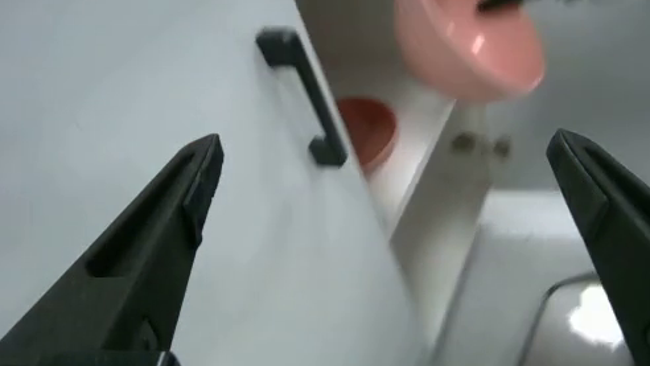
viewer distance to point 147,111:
176 mm
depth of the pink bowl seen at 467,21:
453 mm
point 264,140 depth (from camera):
235 mm
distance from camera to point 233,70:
212 mm
